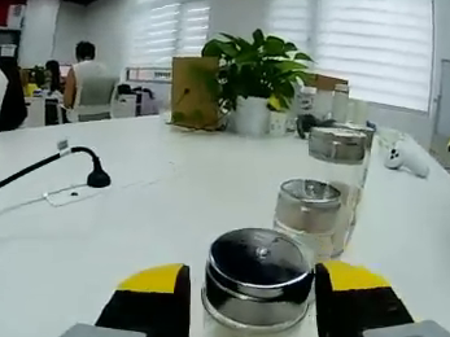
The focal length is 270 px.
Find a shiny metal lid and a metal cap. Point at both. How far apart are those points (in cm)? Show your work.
Shiny metal lid: at (307, 204), depth ≈ 16.4 cm
Metal cap: at (337, 145), depth ≈ 22.6 cm
Difference across the image ≈ 5.2 cm
Depth difference = 22.6 - 16.4 = 6.2 cm
Total distance = √(difference across the image² + depth difference²) = √(5.2² + 6.2²) = 8.1 cm
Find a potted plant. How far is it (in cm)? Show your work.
Location: (262, 68)
Edge pixels: (210, 40), (288, 107)
Size in pixels = √((288 - 210)² + (107 - 40)²) = 103 px
Physical size ≈ 35.6 cm
Depth = focal length × physical size / size in pixels = 270 × 35.6 / 103 = 93.3 cm
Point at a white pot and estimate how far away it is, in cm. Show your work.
Location: (250, 117)
Edge pixels: (234, 116), (269, 116)
Size in pixels = 269 - 234 = 35 px
Physical size ≈ 11.8 cm
Depth = focal length × physical size / size in pixels = 270 × 11.8 / 35 = 91.0 cm
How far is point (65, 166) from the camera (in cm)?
39.5
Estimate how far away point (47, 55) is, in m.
3.538
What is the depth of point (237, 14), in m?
2.725
